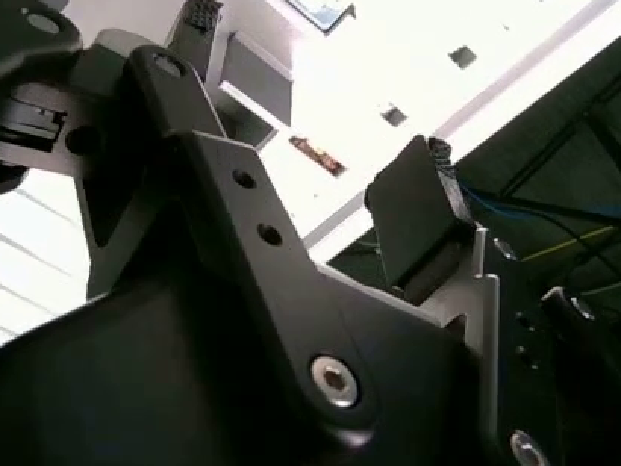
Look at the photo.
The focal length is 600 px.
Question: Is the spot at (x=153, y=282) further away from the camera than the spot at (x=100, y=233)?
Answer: no

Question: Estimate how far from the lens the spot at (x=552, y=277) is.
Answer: 150.0cm

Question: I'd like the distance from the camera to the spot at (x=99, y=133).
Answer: 10.9cm

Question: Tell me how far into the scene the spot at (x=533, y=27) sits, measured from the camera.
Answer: 26.1cm

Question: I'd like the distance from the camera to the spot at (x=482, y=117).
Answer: 28.6cm

